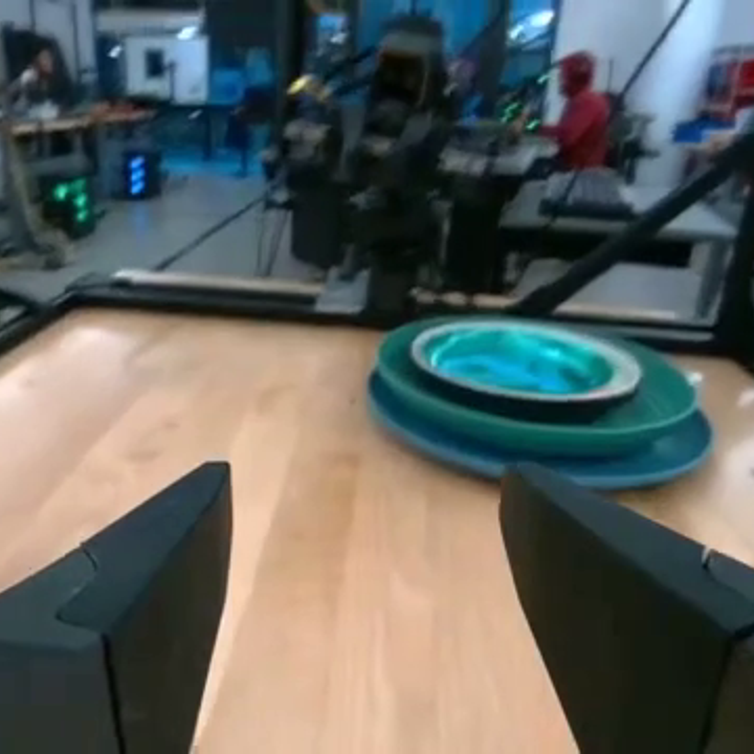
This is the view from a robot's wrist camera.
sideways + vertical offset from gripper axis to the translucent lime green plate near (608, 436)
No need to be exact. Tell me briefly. It's 20 cm to the right and 14 cm down.
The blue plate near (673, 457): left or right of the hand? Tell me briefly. Right, I think.
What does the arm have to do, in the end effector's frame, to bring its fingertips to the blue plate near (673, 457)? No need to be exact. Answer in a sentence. The gripper should go 25 cm to the right, 15 cm down and 33 cm forward.
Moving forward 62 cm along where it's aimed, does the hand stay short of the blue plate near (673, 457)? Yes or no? No.
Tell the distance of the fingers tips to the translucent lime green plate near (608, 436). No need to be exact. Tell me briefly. approx 40 cm
